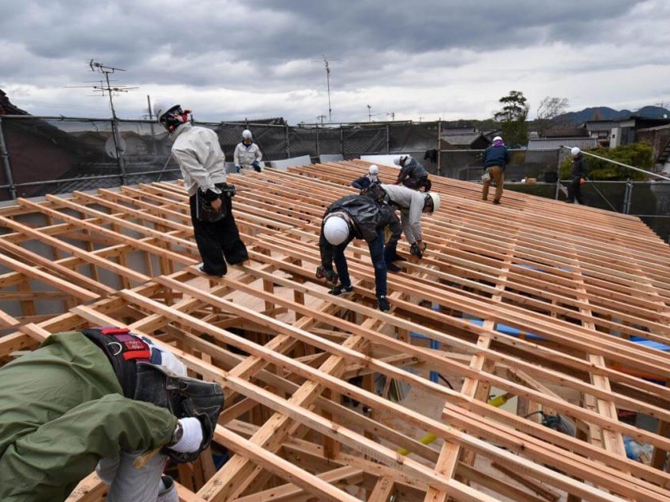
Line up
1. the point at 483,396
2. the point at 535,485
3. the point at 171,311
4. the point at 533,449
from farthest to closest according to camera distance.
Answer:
1. the point at 535,485
2. the point at 171,311
3. the point at 483,396
4. the point at 533,449

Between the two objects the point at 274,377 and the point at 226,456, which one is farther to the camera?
the point at 226,456

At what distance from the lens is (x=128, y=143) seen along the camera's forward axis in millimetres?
8984

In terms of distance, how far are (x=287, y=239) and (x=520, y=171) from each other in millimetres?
16377

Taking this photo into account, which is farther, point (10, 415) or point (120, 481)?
point (120, 481)

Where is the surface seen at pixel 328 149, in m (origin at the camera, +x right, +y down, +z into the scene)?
(-0.21, -3.75, 16.45)

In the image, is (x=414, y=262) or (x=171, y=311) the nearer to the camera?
(x=171, y=311)

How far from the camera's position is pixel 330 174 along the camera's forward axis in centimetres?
1028

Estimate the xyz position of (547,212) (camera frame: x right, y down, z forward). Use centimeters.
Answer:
(457, -84, 941)

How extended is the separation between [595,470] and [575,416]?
1.52 ft

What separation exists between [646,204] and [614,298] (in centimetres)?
939

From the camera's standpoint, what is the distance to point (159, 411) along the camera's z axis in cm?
182

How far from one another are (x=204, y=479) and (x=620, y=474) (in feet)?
13.0

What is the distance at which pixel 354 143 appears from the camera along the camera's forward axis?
1678cm

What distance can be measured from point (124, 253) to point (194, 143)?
1987 millimetres

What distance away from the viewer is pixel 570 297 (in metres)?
4.87

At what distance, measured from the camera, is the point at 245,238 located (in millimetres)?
5527

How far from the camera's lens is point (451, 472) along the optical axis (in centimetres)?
226

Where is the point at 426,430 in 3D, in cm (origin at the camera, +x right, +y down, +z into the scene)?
(53, 103, 256)

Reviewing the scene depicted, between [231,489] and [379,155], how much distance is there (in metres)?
15.0

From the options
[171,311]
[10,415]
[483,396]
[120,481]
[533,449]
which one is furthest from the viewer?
[171,311]

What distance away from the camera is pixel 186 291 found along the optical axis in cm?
391

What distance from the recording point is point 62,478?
5.01 ft
